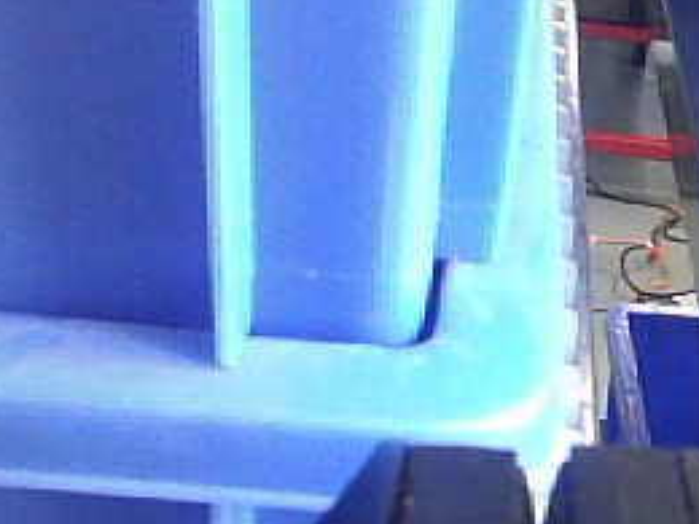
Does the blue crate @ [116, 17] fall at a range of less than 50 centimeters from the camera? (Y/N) Y
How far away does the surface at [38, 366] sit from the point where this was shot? 20.0 centimeters
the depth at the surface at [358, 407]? 19.6 centimeters
